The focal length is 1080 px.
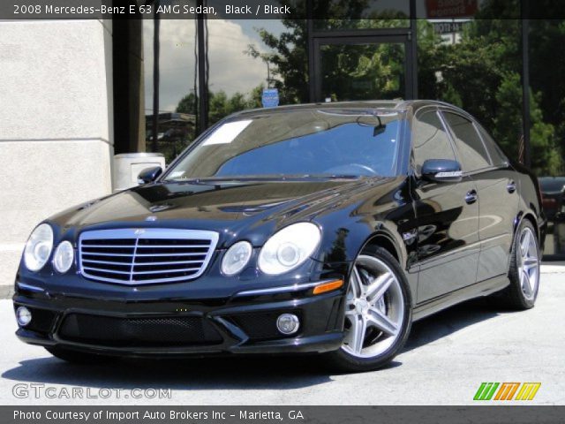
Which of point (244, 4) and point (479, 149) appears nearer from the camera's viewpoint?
point (479, 149)

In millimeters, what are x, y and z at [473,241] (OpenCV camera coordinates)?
(1246, 193, 7012)

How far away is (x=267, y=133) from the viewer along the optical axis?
6.95 meters

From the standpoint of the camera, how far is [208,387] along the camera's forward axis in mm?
5457

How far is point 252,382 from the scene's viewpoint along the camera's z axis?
557cm

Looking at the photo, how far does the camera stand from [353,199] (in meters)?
5.71

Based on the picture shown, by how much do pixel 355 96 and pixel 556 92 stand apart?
7.54 ft

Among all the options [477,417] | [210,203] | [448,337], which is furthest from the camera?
[448,337]

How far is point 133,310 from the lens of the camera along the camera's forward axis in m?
5.25

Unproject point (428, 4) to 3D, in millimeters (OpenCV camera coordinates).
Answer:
(1712, -2425, 12602)

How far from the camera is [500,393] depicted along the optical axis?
206 inches

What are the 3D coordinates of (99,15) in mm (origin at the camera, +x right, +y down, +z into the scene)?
(-1852, -1986, 10875)

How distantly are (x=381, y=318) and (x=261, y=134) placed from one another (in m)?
1.74

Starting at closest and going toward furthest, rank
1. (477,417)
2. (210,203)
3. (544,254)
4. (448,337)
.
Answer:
(477,417) < (210,203) < (448,337) < (544,254)

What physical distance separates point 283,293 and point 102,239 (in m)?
1.06

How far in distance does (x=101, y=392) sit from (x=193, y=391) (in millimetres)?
466

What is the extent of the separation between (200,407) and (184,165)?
2438 millimetres

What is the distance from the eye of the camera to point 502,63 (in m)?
12.3

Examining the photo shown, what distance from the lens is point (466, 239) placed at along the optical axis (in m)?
6.89

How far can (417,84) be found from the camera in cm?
1254

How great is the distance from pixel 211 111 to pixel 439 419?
8.52 meters

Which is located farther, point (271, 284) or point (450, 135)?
point (450, 135)

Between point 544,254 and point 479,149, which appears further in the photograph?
point 544,254
